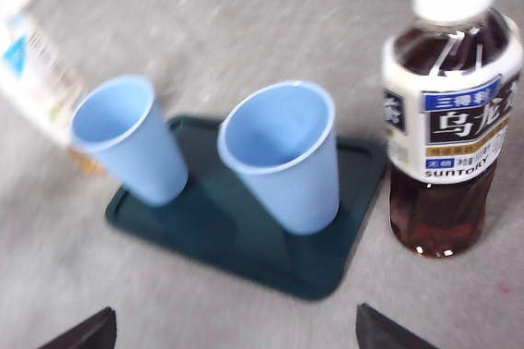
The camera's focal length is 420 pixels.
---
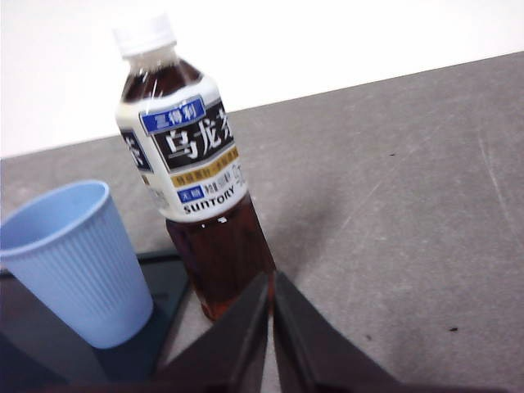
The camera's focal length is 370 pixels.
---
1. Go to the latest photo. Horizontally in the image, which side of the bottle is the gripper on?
right
